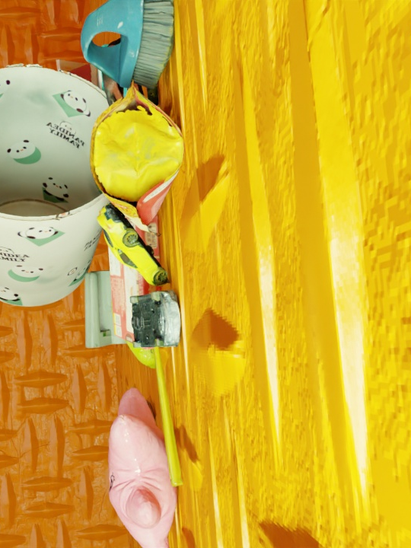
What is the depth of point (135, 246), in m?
0.663
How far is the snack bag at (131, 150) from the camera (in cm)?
62.9
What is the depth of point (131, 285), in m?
0.793
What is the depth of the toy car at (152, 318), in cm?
67.6
